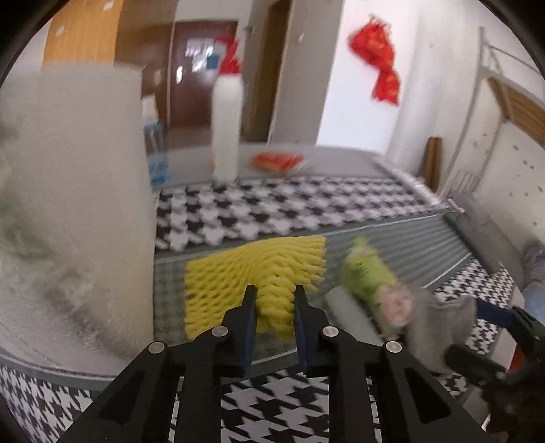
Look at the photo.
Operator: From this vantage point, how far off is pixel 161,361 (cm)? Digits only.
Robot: 5.6
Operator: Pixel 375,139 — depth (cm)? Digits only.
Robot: 137.5
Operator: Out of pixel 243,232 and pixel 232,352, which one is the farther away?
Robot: pixel 243,232
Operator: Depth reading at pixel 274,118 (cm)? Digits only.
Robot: 181.8
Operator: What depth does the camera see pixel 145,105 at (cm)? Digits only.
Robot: 19.0
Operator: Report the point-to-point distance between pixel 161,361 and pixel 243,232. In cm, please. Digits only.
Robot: 16.1
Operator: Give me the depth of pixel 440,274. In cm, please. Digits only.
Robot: 19.9
